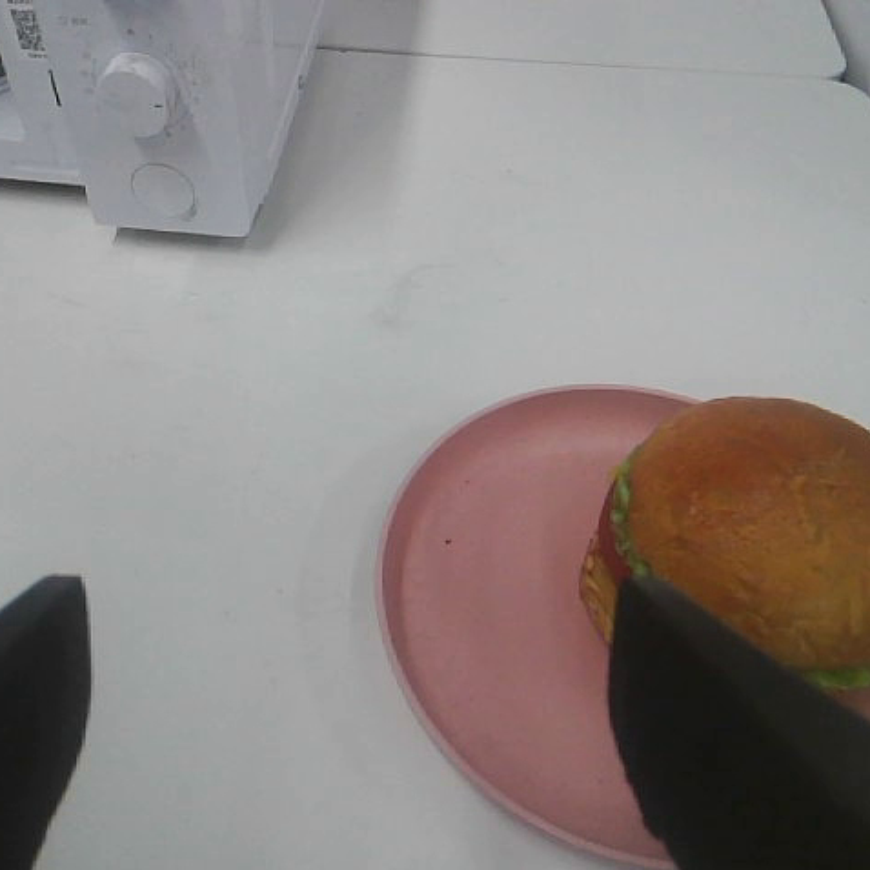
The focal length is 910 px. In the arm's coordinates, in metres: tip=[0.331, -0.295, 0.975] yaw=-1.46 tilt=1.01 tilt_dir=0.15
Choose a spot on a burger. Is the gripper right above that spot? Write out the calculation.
Burger: at (770, 526)
Spot straight below the gripper: below the picture
Error right in the picture ≈ 0.125 m
Error up in the picture ≈ 0.093 m
Picture right, in the arm's axes = (cos(yaw), sin(yaw)) = (cos(-1.46), sin(-1.46)) = (0.111, -0.994)
Picture up, in the arm's axes = (-sin(yaw), cos(yaw)) = (0.994, 0.111)
Move = error right × picture right + error up × picture up = 0.125 × (0.111, -0.994) + 0.093 × (0.994, 0.111) = (0.106, -0.114) m
Goal = tip + move = (0.331, -0.295) + (0.106, -0.114) = (0.437, -0.409) m
Distance to move = √(0.106² + (-0.114)²) = 0.156 m
Lined up (within 0.02 m)? 0.156 ≥ 0.02, so no
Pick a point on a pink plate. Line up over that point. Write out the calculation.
Pink plate: at (501, 601)
Spot straight below the gripper: below the picture
Error right in the picture ≈ 0.050 m
Error up in the picture ≈ 0.111 m
Picture right, in the arm's axes = (cos(yaw), sin(yaw)) = (cos(-1.46), sin(-1.46)) = (0.111, -0.994)
Picture up, in the arm's axes = (-sin(yaw), cos(yaw)) = (0.994, 0.111)
Move = error right × picture right + error up × picture up = 0.050 × (0.111, -0.994) + 0.111 × (0.994, 0.111) = (0.116, -0.037) m
Goal = tip + move = (0.331, -0.295) + (0.116, -0.037) = (0.447, -0.332) m
Distance to move = √(0.116² + (-0.037)²) = 0.122 m
Lined up before moving (within 0.02 m)? 0.122 ≥ 0.02, so no
